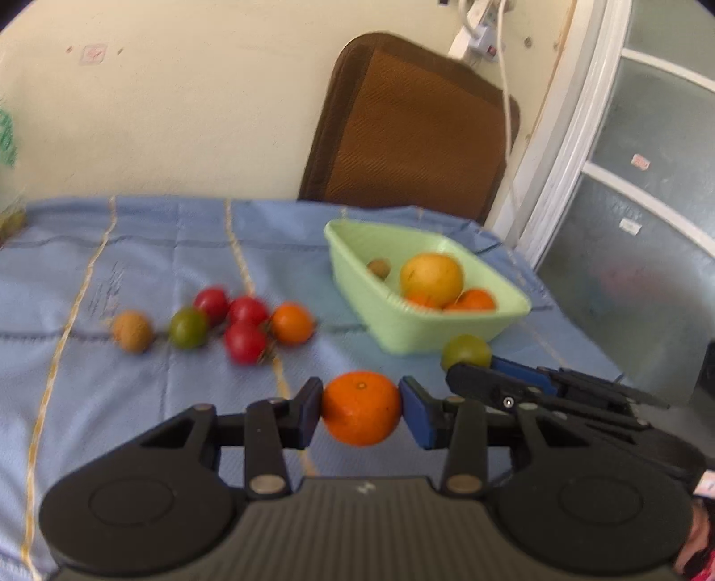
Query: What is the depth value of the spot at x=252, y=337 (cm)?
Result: Close to 19.9 centimetres.
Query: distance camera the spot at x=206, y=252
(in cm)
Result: I'd estimate 31.4 centimetres.
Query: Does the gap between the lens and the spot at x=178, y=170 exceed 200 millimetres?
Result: Yes
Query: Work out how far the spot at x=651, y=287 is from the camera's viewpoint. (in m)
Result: Estimated at 0.401 metres.
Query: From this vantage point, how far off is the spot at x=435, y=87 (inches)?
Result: Looks like 15.6 inches.
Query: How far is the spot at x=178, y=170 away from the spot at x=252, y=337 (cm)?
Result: Roughly 29.9 centimetres.
